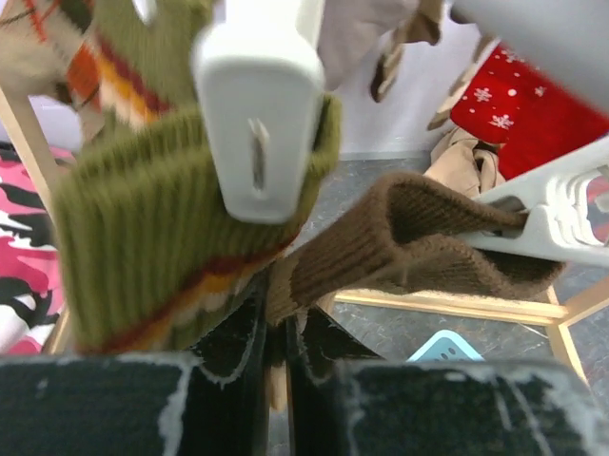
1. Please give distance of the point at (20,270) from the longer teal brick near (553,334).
This photo doesn't show any longer teal brick.
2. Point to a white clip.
(559,224)
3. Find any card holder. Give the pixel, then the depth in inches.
This photo doesn't show any card holder.
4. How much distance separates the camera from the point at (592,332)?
22.3 inches
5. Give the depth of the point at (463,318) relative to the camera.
21.2 inches
